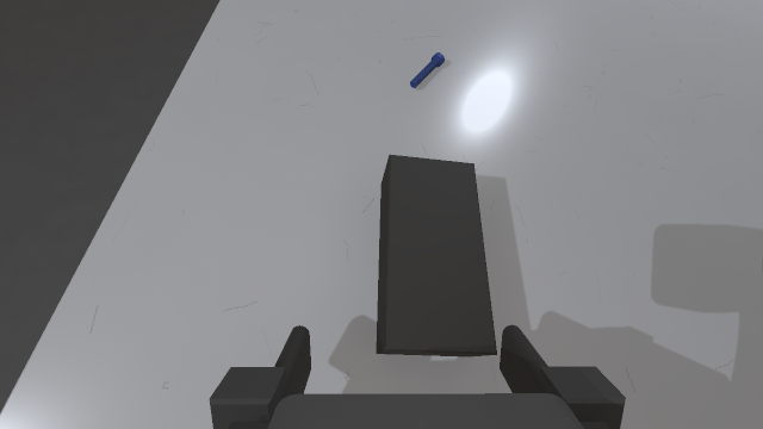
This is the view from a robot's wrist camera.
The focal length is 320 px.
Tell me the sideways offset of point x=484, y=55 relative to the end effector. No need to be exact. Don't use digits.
right by three inches

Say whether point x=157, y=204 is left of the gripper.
yes

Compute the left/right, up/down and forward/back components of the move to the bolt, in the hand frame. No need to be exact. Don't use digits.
right by one inch, up by five inches, forward by five inches

